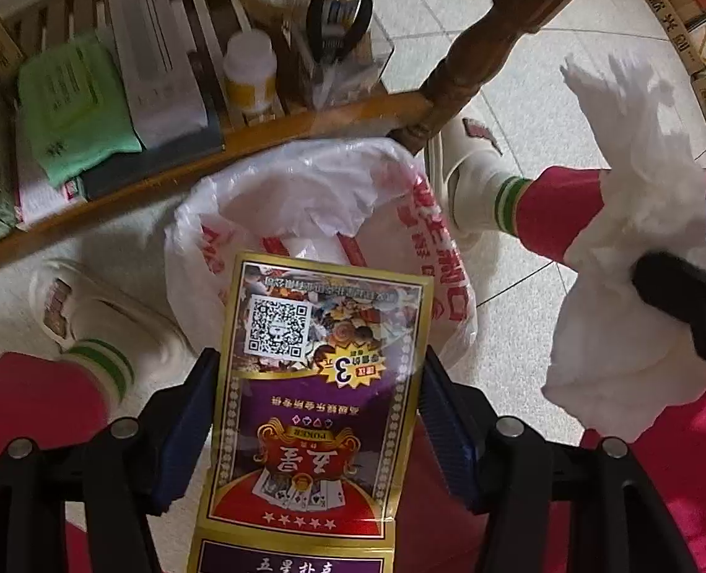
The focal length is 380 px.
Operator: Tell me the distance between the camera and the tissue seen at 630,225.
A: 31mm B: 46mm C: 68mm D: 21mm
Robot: C
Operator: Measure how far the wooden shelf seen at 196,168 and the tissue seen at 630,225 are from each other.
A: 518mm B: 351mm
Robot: B
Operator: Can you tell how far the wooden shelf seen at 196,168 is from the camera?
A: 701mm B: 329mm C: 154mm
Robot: B
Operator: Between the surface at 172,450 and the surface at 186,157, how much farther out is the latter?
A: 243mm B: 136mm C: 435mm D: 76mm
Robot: A
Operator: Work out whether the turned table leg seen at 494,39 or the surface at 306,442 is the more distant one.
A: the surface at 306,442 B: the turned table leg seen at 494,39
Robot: B
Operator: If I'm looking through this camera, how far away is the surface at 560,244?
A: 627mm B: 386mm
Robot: B
